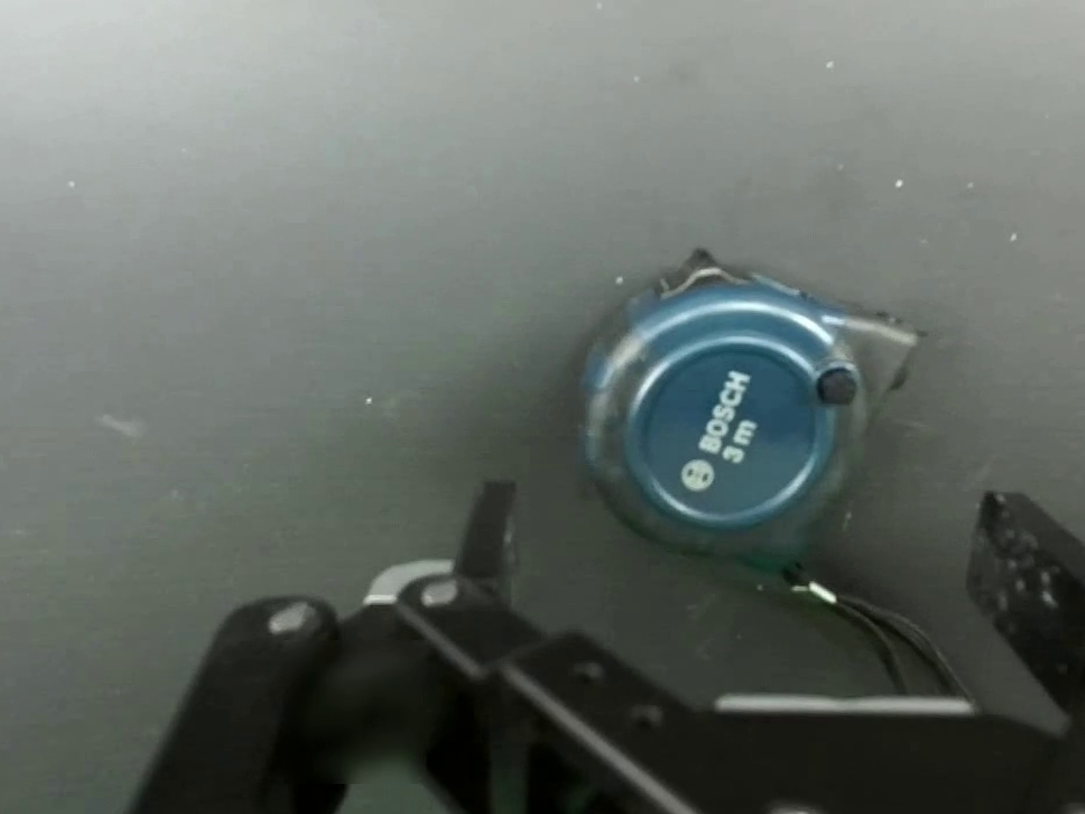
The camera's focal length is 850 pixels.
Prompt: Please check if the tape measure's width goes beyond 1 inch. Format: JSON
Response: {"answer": true}

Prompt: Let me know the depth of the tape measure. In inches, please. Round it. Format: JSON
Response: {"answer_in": 7}

